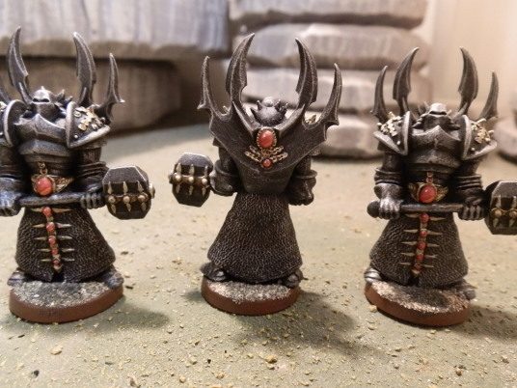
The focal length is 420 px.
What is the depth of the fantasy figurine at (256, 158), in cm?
10.1
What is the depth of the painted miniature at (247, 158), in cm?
10.1
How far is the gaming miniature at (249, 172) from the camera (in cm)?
10.1
